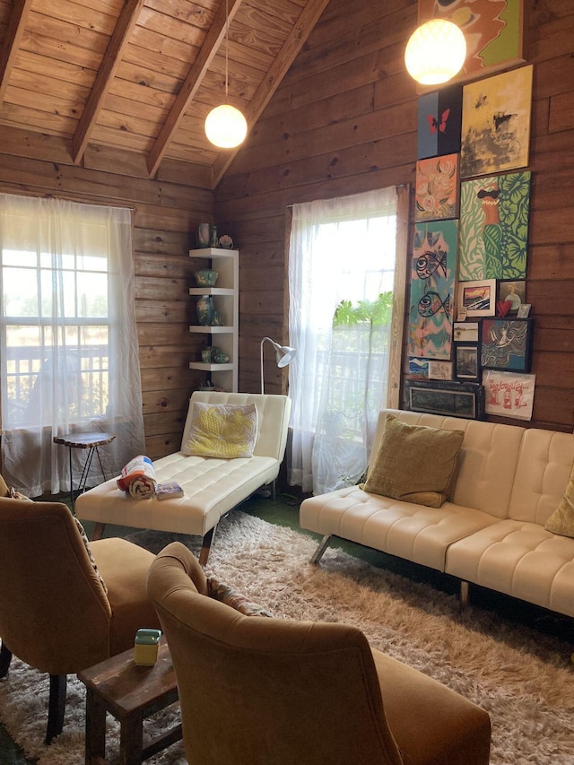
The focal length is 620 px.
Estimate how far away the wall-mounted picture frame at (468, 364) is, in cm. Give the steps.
Endpoints: (467, 344), (467, 380)
Physical size ≈ 20.9 cm
Apparent size = 380 - 344 = 36 px
Distance = focal length · physical size / apparent size = 620 · 20.9 / 36 = 359.9 cm
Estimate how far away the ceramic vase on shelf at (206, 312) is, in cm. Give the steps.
Endpoints: (205, 295), (206, 326)
Physical size ≈ 25.2 cm
Apparent size = √((206 - 205)² + (326 - 295)²) = 31 px
Distance = focal length · physical size / apparent size = 620 · 25.2 / 31 = 504.0 cm
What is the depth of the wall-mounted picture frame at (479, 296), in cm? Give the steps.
Endpoints: (457, 298), (496, 298)
Physical size ≈ 21.9 cm
Apparent size = 496 - 457 = 39 px
Distance = focal length · physical size / apparent size = 620 · 21.9 / 39 = 348.2 cm
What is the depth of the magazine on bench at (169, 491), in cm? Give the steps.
Endpoints: (155, 494), (183, 490)
Physical size ≈ 15.5 cm
Apparent size = √((183 - 155)² + (494 - 490)²) = 28 px
Distance = focal length · physical size / apparent size = 620 · 15.5 / 28 = 343.2 cm
